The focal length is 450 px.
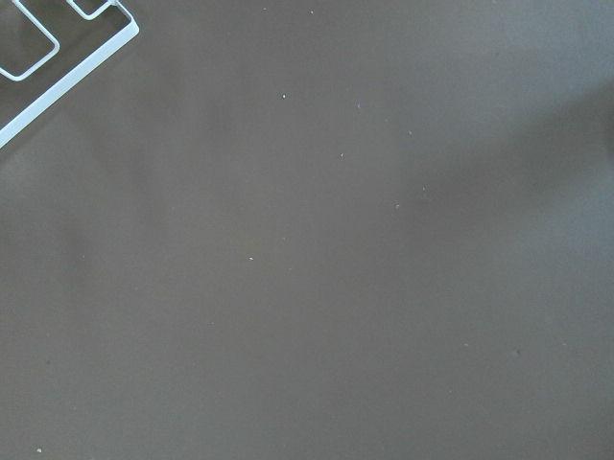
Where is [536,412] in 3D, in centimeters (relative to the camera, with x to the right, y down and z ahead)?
(17.3, 13.6, 33.7)

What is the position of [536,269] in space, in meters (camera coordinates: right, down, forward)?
(0.181, 0.029, 0.351)

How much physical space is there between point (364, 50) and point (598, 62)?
20.1 centimetres

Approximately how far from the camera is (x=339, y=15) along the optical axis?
37.3 centimetres

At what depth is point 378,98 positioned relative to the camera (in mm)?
365

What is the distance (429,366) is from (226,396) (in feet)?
0.50

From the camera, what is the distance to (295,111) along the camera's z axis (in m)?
0.36

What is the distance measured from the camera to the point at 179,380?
0.33 metres

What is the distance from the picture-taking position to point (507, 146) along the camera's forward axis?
0.36 metres

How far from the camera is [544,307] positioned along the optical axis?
1.141 feet

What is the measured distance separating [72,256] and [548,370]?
37.3 centimetres

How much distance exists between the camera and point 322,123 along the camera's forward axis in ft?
1.18

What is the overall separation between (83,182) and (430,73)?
0.955 ft

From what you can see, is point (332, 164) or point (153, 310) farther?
point (332, 164)

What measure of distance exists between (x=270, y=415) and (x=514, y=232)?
9.30 inches

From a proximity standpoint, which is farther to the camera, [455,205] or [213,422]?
[455,205]

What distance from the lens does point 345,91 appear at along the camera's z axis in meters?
0.36

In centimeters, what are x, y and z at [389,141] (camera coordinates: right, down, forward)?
(6.7, -7.4, 36.0)

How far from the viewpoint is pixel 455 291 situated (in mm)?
346

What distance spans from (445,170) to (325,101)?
4.40 inches
